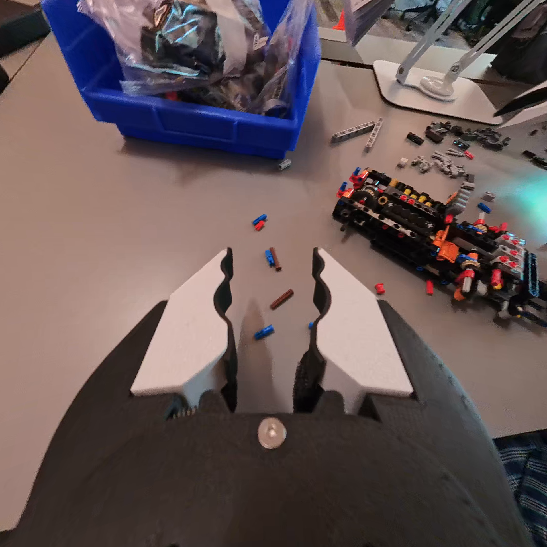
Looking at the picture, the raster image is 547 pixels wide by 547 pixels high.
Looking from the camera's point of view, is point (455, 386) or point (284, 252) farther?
point (284, 252)

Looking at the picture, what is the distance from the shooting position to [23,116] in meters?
0.255

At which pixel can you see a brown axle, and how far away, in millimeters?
(276, 261), 207 millimeters

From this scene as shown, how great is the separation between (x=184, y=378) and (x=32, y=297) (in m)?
0.187

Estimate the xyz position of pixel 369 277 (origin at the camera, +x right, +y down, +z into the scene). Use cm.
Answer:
(9.2, 0.4, 22.0)

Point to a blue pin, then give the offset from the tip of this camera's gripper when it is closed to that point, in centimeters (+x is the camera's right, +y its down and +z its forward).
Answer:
(263, 332), offset (-0.8, 6.0, 2.4)

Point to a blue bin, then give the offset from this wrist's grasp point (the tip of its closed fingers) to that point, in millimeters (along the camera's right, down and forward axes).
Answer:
(189, 118), offset (-82, -135, 71)

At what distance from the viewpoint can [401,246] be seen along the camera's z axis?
223mm

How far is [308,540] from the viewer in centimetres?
3.7

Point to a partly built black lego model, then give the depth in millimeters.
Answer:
(438, 236), 217 millimeters

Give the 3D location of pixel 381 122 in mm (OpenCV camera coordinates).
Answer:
(162, -227, 343)

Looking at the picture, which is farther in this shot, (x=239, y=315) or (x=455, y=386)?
(x=239, y=315)

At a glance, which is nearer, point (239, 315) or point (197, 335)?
point (197, 335)

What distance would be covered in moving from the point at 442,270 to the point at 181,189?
0.271 m

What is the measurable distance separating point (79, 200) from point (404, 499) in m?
0.290

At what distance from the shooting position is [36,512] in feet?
0.137

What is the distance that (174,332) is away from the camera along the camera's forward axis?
78 millimetres

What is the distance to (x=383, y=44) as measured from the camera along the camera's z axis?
0.515m

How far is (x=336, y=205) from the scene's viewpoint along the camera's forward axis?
0.769 feet

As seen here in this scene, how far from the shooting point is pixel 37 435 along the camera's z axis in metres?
0.135
